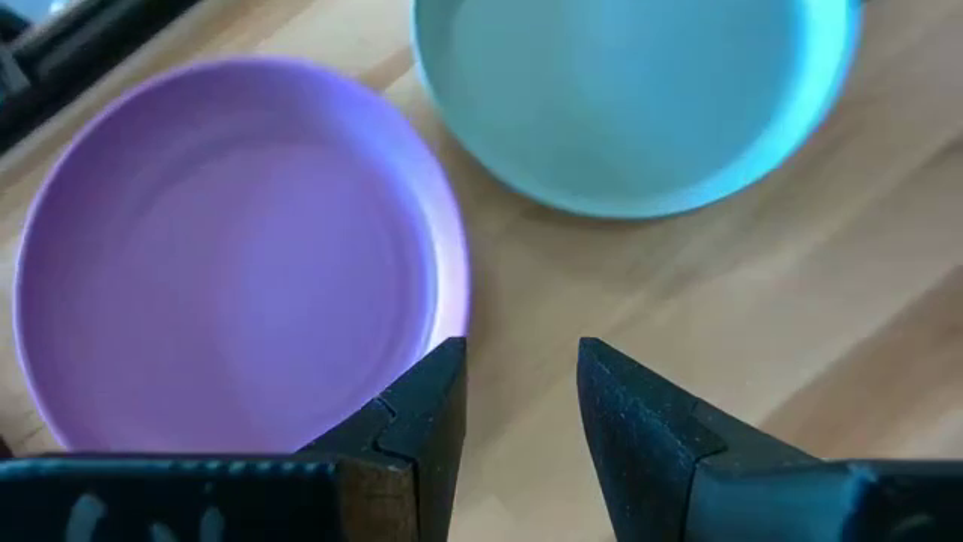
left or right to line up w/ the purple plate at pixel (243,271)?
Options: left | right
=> left
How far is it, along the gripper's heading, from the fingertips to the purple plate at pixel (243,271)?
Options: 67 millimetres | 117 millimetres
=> 117 millimetres
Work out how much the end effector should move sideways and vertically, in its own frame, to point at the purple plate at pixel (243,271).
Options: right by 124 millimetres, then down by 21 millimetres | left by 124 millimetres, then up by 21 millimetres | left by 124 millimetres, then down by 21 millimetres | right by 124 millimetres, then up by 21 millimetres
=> left by 124 millimetres, then down by 21 millimetres
